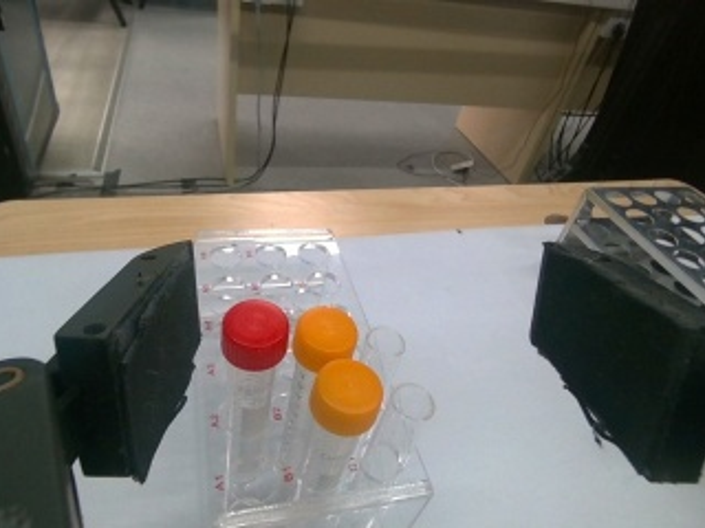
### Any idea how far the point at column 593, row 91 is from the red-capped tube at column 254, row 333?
Straight line: 192.7 centimetres.

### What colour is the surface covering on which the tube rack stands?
The surface covering is white.

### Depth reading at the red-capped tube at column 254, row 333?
It's about 14.4 centimetres away.

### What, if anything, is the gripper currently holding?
The gripper does not appear to be holding anything, as its jaws are open.

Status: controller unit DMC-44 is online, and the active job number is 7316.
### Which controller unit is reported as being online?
The controller unit reported as online is DMC-44.

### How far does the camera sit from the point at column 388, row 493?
17.0 centimetres.

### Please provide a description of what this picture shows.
The picture shows a transparent rack containing capped and uncapped tubes on a table, viewed between two gripper jaws, with another rack to the right and a desk and cables in the background.

